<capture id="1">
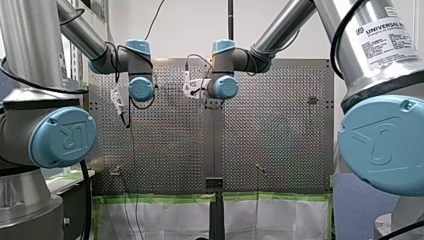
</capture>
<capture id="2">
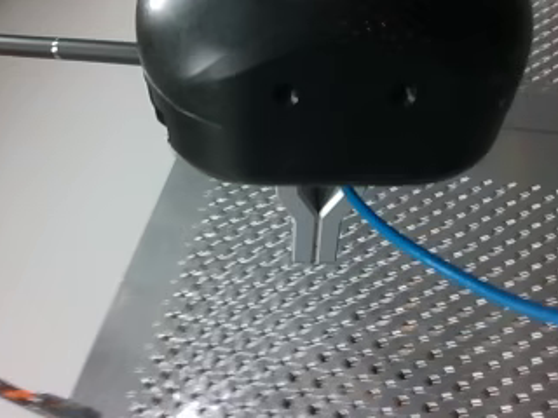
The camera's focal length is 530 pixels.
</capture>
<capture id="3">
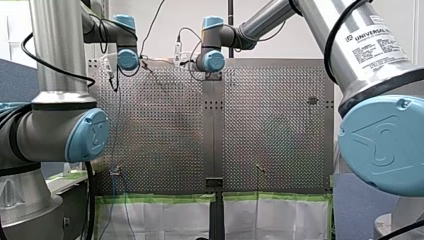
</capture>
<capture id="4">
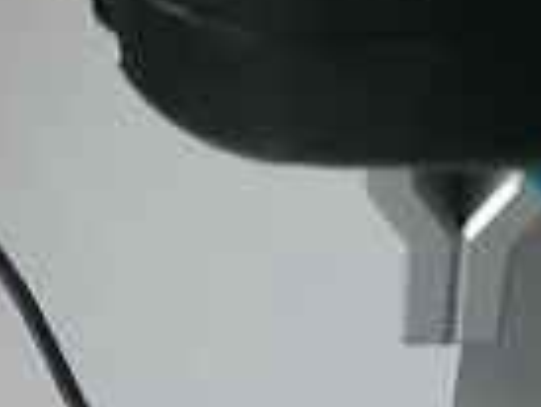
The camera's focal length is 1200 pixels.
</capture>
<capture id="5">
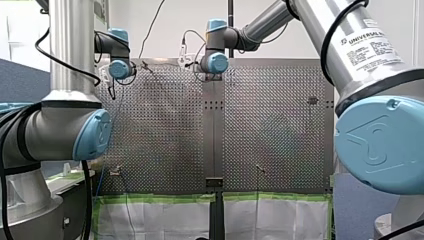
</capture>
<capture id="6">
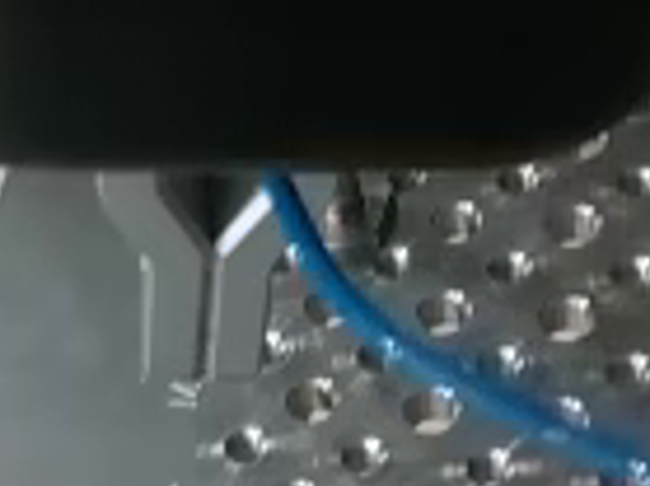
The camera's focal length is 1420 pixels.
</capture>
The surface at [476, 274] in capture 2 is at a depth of 43 cm.
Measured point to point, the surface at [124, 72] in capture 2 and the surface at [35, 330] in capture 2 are 35 cm apart.
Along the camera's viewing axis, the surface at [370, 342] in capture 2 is 41 cm out.
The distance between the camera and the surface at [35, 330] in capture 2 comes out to 47 cm.
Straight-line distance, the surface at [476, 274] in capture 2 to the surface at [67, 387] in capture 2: 35 cm.
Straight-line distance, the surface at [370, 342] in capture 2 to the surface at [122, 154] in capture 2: 34 cm.
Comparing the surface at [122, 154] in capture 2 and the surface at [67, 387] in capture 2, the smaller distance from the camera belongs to the surface at [67, 387] in capture 2.
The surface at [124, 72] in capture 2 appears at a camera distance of 67 cm.
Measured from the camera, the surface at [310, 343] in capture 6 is 25 cm away.
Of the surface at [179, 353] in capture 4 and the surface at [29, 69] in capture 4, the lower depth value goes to the surface at [179, 353] in capture 4.
